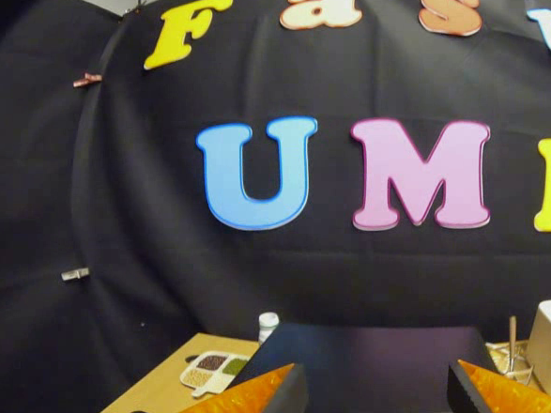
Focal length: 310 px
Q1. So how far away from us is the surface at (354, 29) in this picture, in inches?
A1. 29.1

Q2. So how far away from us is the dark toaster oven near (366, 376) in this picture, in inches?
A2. 11.9

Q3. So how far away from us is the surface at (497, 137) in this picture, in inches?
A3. 25.0

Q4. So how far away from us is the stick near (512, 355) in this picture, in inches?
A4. 16.4

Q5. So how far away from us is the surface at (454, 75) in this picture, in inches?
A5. 26.1

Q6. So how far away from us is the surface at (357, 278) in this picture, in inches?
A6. 30.2

